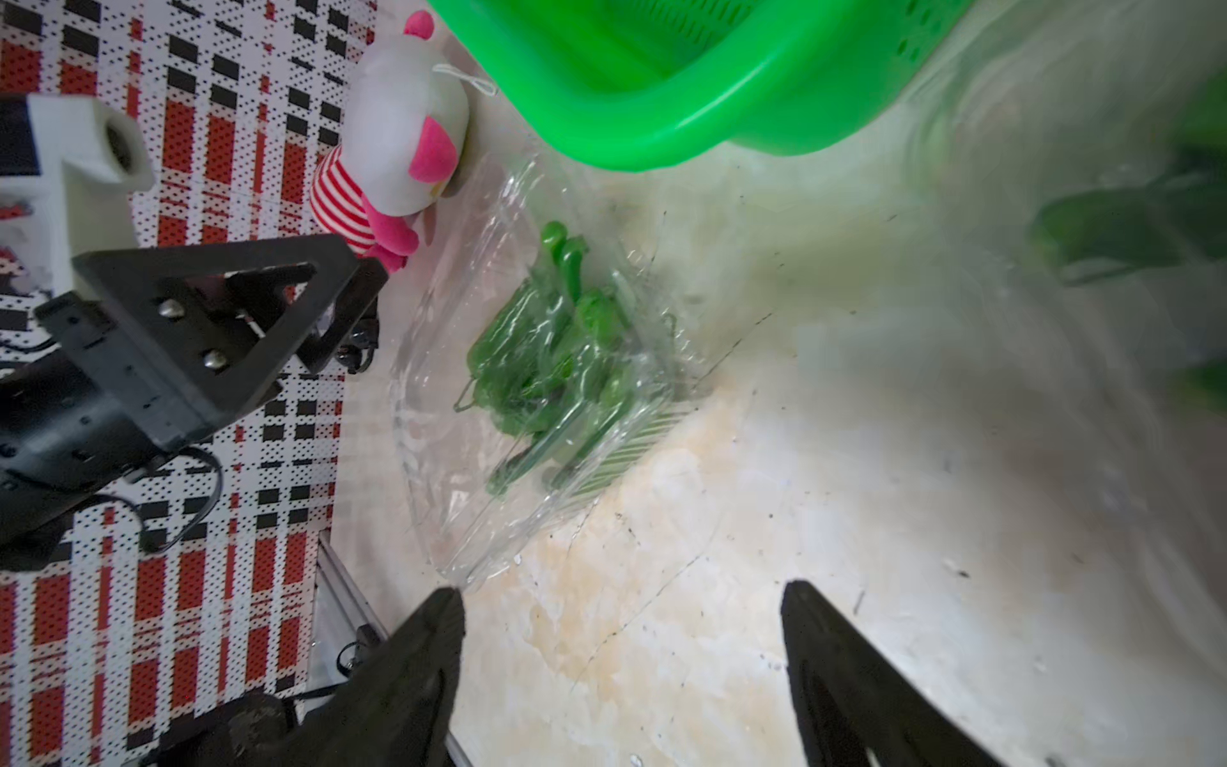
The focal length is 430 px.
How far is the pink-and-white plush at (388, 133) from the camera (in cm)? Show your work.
Actual size ≈ 9.1 cm
Endpoints: (344, 116), (458, 160)
Apparent size = √((458 − 344)² + (160 − 116)²) = 122 px
Distance = focal length × actual size ÷ apparent size = 430 × 9.1 ÷ 122 = 32.1 cm
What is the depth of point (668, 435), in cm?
20.5
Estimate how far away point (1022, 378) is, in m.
0.122
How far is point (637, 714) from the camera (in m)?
0.210
